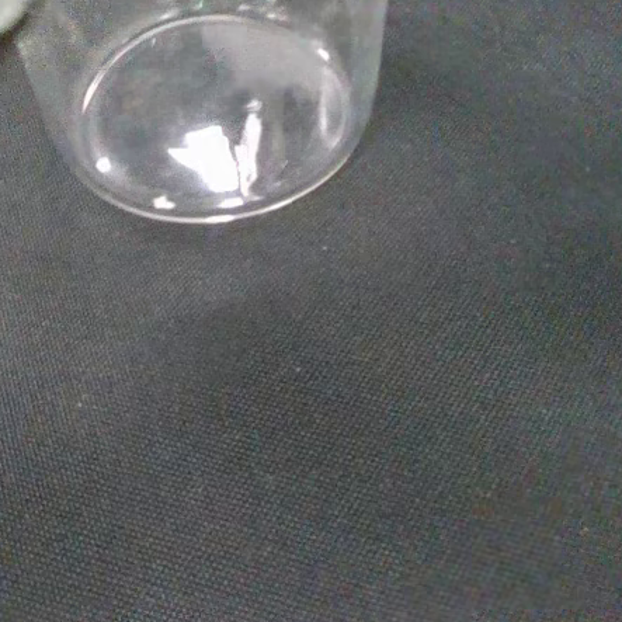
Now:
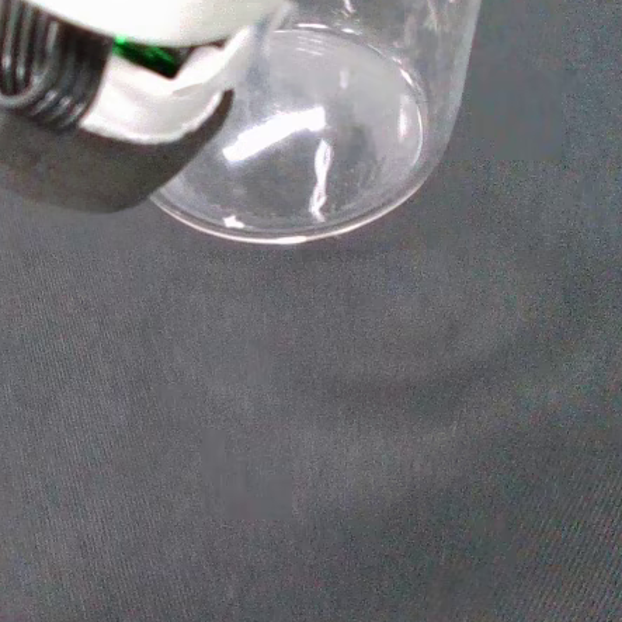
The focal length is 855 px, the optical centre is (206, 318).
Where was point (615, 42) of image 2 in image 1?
out of view
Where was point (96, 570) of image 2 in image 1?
out of view
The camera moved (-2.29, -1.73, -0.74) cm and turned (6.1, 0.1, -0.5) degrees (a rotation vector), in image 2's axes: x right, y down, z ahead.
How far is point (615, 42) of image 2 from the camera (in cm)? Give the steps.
Match in image 1: out of view, so can't triangulate
Depth ≈ 23.3 cm
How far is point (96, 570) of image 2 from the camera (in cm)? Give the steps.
Match in image 1: out of view, so can't triangulate
Depth ≈ 14.9 cm
